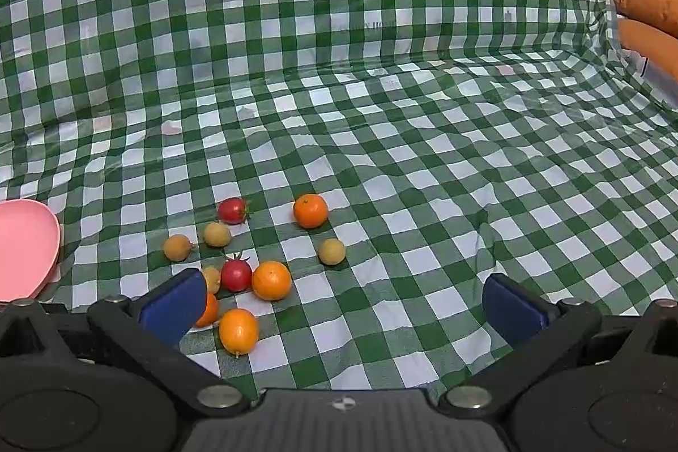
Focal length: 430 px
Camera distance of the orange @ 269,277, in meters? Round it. Close to 0.38 meters.
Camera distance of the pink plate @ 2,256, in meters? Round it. Close to 0.41 meters.
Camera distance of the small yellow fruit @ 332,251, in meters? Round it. Close to 0.42 meters.
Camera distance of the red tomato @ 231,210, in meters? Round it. Close to 0.47 meters.
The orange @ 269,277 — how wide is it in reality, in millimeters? I'd put it at 37 millimeters.
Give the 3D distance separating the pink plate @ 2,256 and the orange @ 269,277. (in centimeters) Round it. Approximately 37 centimeters.
